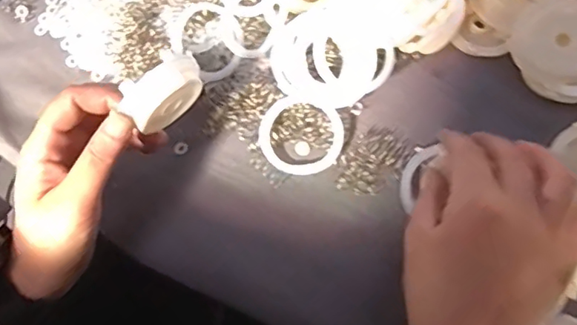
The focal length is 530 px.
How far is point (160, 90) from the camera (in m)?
0.29
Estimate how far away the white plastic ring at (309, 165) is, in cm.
35.0
